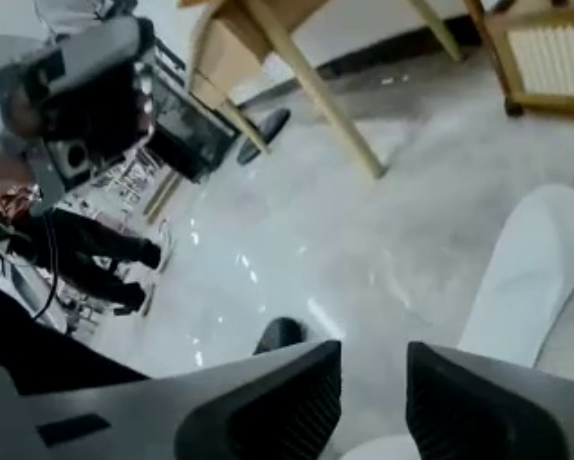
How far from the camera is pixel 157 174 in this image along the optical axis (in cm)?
488.1

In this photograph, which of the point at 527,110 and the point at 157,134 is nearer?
the point at 527,110

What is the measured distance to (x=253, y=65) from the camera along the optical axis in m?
0.462

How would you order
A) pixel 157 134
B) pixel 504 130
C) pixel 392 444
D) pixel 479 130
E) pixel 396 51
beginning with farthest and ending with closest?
1. pixel 157 134
2. pixel 396 51
3. pixel 479 130
4. pixel 504 130
5. pixel 392 444

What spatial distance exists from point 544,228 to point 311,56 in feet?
4.283

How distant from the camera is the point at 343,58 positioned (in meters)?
1.033

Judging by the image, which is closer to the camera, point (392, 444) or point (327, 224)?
point (392, 444)

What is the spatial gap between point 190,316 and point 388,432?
841 millimetres

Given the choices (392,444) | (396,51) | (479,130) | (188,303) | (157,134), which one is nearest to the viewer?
(392,444)

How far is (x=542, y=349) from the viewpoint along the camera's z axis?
18.3cm

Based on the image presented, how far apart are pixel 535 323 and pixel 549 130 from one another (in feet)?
0.980

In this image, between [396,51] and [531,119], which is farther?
[396,51]

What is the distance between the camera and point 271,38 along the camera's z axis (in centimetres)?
42.4

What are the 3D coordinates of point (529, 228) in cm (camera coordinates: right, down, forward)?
(29.1, 0.1, 24.7)

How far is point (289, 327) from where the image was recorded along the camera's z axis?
0.489 metres

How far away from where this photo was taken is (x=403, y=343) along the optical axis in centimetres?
32.2

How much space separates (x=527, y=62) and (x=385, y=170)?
343mm

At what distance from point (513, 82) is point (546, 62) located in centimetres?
6.8

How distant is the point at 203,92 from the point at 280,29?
61.7 centimetres

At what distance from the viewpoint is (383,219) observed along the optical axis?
1.552 ft

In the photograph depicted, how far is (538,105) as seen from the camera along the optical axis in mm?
266

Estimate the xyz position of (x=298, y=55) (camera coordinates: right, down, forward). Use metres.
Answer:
(0.005, -0.302, 0.433)

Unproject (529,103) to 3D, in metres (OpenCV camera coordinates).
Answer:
(0.353, -0.197, 0.279)
